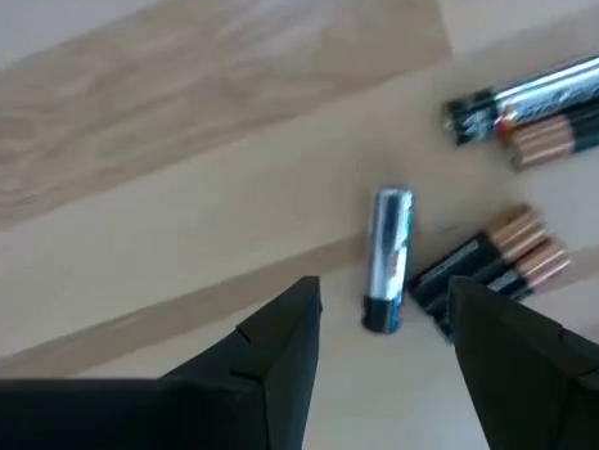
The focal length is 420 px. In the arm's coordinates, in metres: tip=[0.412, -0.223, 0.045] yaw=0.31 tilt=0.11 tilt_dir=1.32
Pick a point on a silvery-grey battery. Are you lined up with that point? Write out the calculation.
Silvery-grey battery: pixel (391, 223)
Spot straight below the gripper: (369, 254)
Error right in the image: about 0.007 m
Error up in the image: about 0.011 m
Image right, in the arm's axes = (cos(yaw), sin(yaw)) = (cos(0.31), sin(0.31)) = (0.952, 0.305)
Image up, in the arm's axes = (-sin(yaw), cos(yaw)) = (-0.305, 0.952)
Move = error right * image right + error up * image up = 0.007 * (0.952, 0.305) + 0.011 * (-0.305, 0.952) = (0.003, 0.013) m
Target = tip + move = (0.412, -0.223) + (0.003, 0.013) = (0.415, -0.210) m
Length of the move = sqrt(0.003^2 + 0.013^2) = 0.013 m
Lined up (within 0.02 m)? 0.013 < 0.02, so yes
